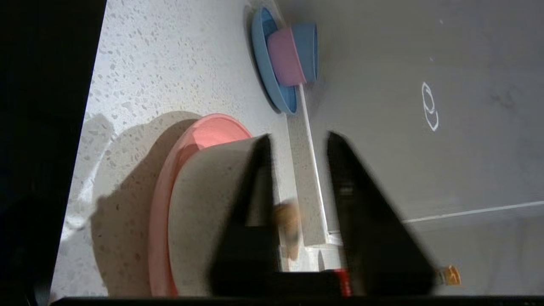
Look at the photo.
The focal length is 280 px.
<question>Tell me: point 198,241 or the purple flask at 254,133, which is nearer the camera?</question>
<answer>Not visible</answer>
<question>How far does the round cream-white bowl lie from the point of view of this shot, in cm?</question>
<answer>13.4</answer>
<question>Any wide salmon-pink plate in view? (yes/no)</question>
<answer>Yes</answer>
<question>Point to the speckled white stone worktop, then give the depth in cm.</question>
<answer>170,55, 21.1 cm</answer>
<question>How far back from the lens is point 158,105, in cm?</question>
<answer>18.5</answer>
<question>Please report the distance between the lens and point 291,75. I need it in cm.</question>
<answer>49.8</answer>
